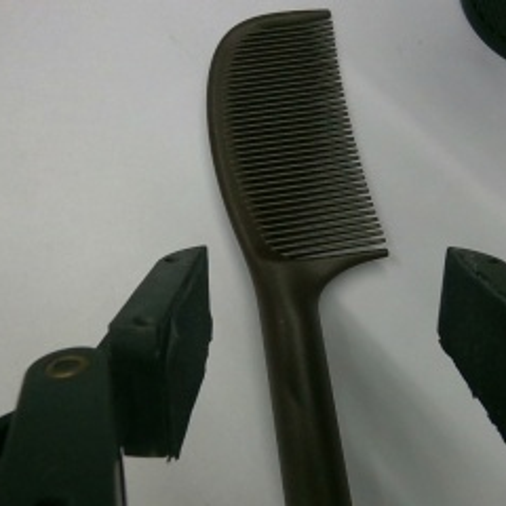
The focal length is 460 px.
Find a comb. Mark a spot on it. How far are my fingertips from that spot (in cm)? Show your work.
Where the fingertips would meet: pixel (324, 278), depth ≈ 11.2 cm
Comb: pixel (283, 148), depth ≈ 16.6 cm
Forward = object depth - fingertip depth = 16.6 - 11.2 = 5.4 cm
Right of the fingertips ≈ -1.0 cm
Down from the fingertips ≈ -4.4 cm
Straight-line distance = sqrt(forward^2 + right^2 + down^2) = sqrt(5.4^2 + (-1.0)^2 + (-4.4)^2) = 7.0 cm
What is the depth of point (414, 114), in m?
0.17
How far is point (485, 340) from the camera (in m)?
0.08
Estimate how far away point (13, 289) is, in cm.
16.2
